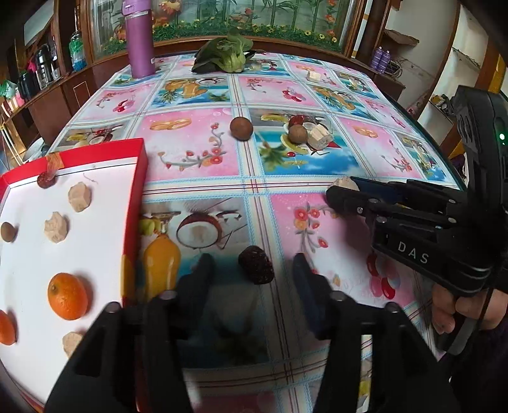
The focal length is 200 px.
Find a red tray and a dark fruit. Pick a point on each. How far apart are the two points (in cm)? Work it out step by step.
Red tray: at (139, 177), depth ≈ 14.1 cm
Dark fruit: at (255, 265), depth ≈ 12.2 cm
Difference across the image ≈ 11.3 cm
Depth difference = 14.1 - 12.2 = 1.9 cm
Total distance = sqrt(difference across the image^2 + depth difference^2) = sqrt(11.3^2 + 1.9^2) = 11.5 cm
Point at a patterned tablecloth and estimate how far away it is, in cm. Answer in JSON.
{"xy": [197, 159], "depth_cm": 18.1}
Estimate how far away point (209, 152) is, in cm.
18.7
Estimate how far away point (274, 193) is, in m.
0.17
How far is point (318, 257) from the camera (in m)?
0.14
